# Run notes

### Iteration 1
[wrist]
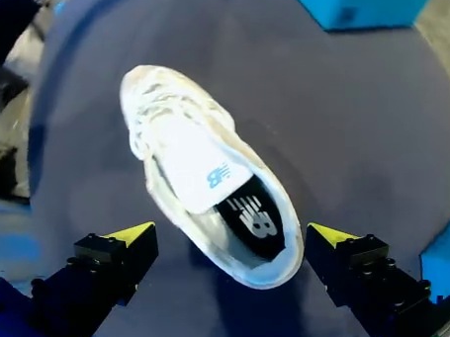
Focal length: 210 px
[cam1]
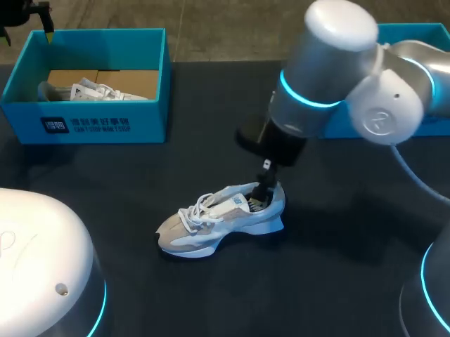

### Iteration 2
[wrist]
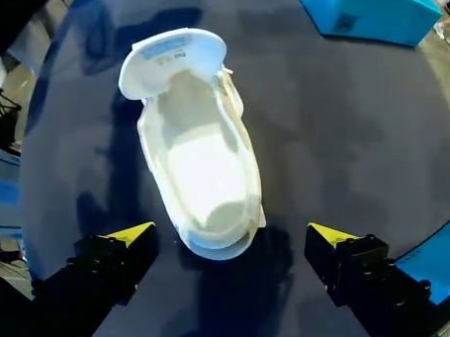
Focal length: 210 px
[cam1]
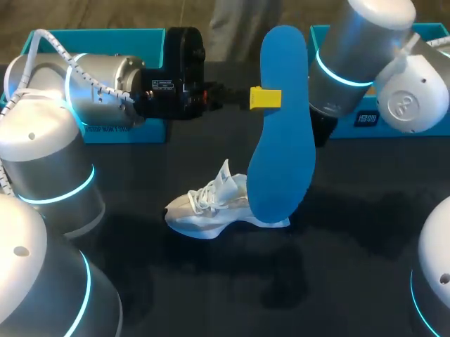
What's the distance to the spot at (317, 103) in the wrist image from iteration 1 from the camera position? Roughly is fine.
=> 10 inches
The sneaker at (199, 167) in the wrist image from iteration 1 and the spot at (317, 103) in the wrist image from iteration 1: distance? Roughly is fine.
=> 8 inches
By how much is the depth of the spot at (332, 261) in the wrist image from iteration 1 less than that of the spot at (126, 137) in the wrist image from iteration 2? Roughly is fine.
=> 8 inches
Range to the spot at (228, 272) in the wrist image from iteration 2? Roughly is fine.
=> 9 inches
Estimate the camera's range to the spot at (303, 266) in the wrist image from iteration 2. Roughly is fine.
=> 9 inches
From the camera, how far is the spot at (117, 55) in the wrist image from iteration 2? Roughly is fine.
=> 12 inches
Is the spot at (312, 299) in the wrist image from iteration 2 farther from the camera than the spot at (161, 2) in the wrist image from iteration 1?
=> No
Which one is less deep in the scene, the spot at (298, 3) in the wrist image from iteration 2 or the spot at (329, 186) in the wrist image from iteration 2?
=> The spot at (329, 186) in the wrist image from iteration 2
